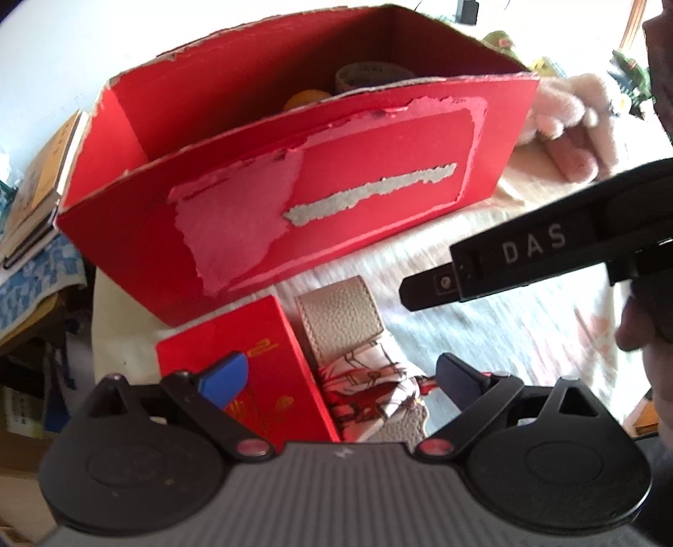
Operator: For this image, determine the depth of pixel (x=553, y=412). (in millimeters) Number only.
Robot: 63
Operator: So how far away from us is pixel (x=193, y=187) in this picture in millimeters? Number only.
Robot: 122
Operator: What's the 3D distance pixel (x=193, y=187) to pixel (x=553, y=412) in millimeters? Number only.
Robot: 154
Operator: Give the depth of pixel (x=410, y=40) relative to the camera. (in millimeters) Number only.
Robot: 245
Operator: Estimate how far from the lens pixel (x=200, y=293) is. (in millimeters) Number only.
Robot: 189
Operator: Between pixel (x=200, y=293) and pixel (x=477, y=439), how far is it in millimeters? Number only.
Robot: 181
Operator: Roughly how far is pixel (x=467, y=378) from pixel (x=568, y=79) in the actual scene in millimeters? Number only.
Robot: 378
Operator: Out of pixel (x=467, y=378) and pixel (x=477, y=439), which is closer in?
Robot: pixel (x=477, y=439)
